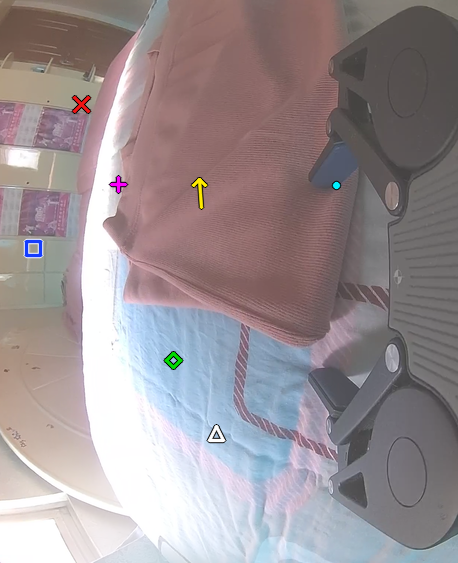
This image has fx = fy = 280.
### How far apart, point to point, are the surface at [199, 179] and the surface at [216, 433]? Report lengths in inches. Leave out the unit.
7.4

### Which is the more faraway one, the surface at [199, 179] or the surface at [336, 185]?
surface at [199, 179]

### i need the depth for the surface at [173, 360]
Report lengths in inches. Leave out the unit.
9.1

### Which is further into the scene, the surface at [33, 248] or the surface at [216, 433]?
surface at [33, 248]

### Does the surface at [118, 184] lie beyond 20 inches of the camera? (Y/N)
N

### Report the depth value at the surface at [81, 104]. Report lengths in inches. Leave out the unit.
75.5

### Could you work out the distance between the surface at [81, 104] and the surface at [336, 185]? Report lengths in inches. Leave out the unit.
109.8

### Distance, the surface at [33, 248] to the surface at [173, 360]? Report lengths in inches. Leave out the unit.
92.6

